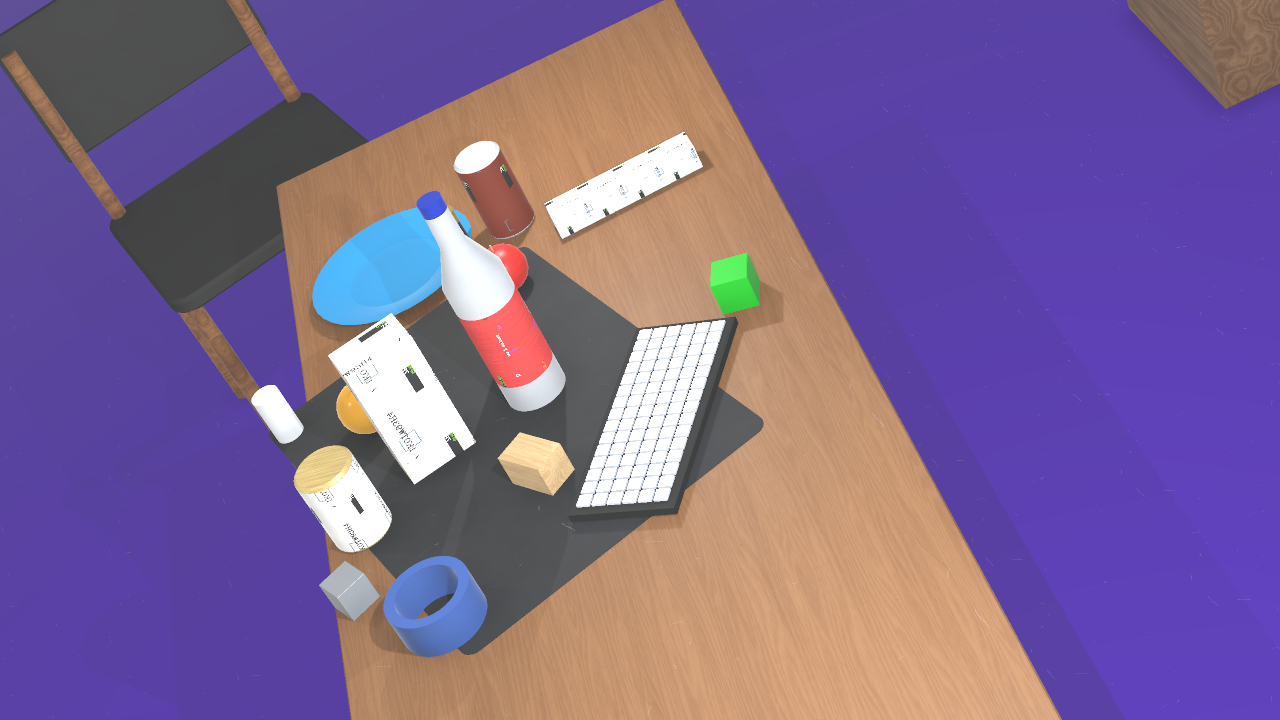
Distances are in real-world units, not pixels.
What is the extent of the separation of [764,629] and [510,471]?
16.74 inches

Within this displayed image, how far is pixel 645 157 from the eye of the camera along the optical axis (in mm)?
2666

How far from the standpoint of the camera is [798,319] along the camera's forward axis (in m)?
2.354

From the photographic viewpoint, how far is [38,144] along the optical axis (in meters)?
5.109

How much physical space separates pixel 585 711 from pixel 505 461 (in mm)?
373

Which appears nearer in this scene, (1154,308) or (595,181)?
(595,181)

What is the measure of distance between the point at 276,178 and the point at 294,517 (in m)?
0.595

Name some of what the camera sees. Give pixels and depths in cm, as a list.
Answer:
- box [402,398]: 234.1 cm
- keyboard [654,421]: 229.1 cm

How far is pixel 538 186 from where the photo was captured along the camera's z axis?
2.782 metres

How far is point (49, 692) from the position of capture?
3475 millimetres

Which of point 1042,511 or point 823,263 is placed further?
point 823,263

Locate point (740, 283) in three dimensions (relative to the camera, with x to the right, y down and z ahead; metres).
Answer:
(0.118, -0.090, 2.381)

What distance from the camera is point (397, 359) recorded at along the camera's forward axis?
7.596 feet

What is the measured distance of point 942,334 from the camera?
3269 mm

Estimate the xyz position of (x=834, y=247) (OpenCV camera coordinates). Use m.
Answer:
(0.340, -0.197, 3.546)

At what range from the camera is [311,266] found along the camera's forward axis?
2.857 metres

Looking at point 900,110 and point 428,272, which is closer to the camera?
point 428,272

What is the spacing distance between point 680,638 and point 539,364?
46.4 centimetres
